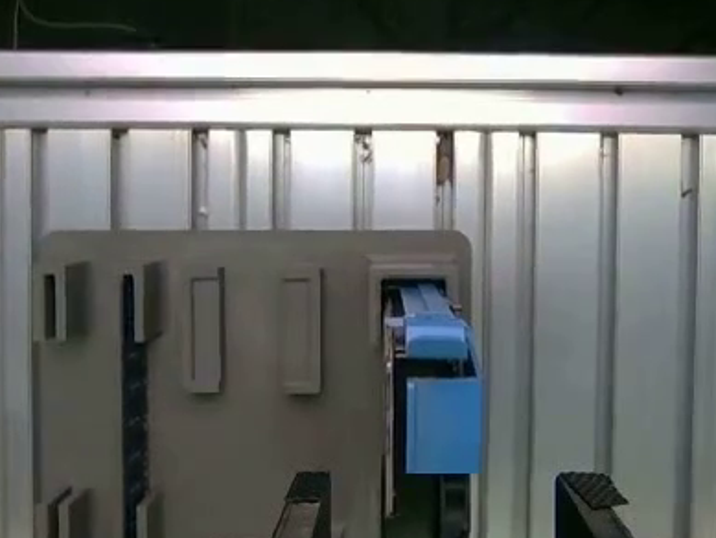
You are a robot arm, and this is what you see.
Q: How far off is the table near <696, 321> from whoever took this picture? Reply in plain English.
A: Looks like 13.8 inches.
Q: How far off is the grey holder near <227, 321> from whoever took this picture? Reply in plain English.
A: Looks like 13.9 inches.
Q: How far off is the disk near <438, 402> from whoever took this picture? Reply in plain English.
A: Looks like 7.8 inches.
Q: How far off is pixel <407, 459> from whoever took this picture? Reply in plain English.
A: Looks like 7.8 inches.
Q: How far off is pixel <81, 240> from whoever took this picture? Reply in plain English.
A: Looks like 13.9 inches.
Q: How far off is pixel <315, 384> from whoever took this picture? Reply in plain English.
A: Looks like 13.6 inches.
